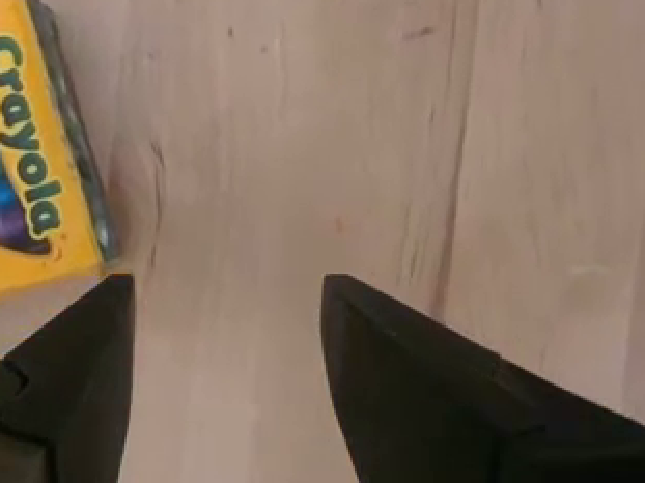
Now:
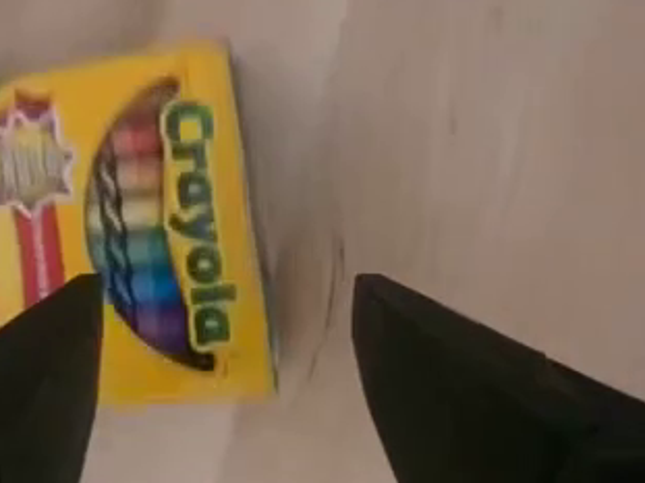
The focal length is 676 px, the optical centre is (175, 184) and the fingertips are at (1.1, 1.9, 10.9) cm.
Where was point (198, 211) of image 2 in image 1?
[21, 126]
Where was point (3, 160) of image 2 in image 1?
out of view
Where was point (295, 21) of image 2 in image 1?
out of view
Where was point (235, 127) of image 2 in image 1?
[38, 52]
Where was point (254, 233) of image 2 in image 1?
[68, 136]
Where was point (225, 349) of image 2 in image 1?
[57, 234]
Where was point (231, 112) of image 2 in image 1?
[34, 41]
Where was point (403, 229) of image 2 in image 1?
[205, 122]
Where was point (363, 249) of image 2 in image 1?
[176, 146]
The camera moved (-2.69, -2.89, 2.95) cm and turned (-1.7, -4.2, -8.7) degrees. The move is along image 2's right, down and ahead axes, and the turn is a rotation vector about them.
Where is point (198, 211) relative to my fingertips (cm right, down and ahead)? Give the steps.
Match in image 1: (21, 126)
Lens distortion: small
Without the rotation = (21, 126) rotated by (1.7, 4.2, 8.7) degrees = (84, 88)
Parallax in y = 88 - 211 = -123 px
Pixels from centre = 88 - 184 = -96 px
Depth = (focal length × move down - pixels from centre × move ahead) / parallax = (676 × (-2.89) - (-96) × 2.95) / (-123) = (-1953.64 - (-283.2)) / (-123) = -1670.44 / (-123) = 13.6 cm
Right of the camera = (x - centre x) × depth / focal length = (198 - 175) × 13.6 / 676 = 0.5 cm
Down from the camera = (y - centre y) × depth / focal length = (211 - 184) × 13.6 / 676 = 0.5 cm
Offset = (right, down, depth) - fingertips = (0.5, 0.5, 13.6) - (1.1, 1.9, 10.9) = (-0.6, -1.4, 2.7) cm
Is that point where the fingertips would close? no
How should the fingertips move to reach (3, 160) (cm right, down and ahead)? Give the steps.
Match in image 1: out of view, so can't triangulate
Depth ≈ 14.1 cm
Right of the camera = (x - centre x) × depth / focal length = (3 - 175) × 14.1 / 676 = -3.6 cm
Down from the camera = (y - centre y) × depth / focal length = (160 - 184) × 14.1 / 676 = -0.5 cm
Offset = (right, down, depth) - fingertips = (-3.6, -0.5, 14.1) - (1.1, 1.9, 10.9) = (-4.7, -2.4, 3.2) cm
Is that point where the fingertips would close? no
